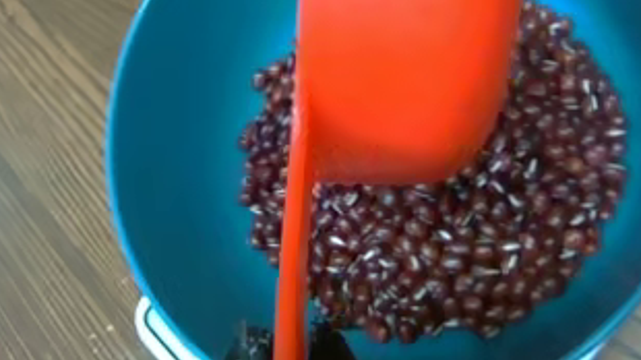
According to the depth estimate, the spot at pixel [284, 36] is two hundred forty-eight millimetres from the camera.
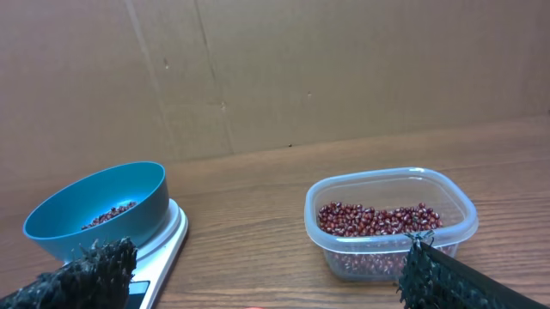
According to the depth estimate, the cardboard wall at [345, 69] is five hundred sixty-six millimetres from the camera.
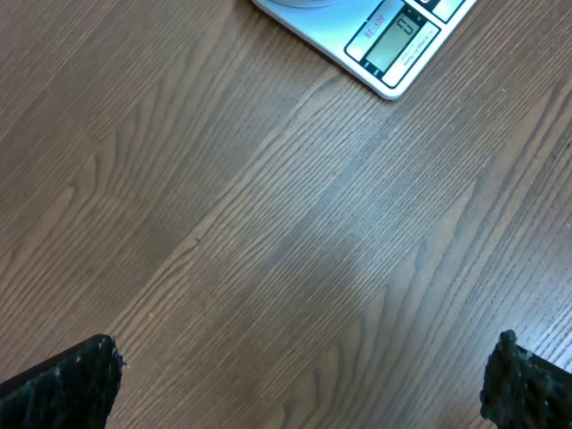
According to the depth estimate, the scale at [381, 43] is three hundred twenty-six millimetres from the camera.
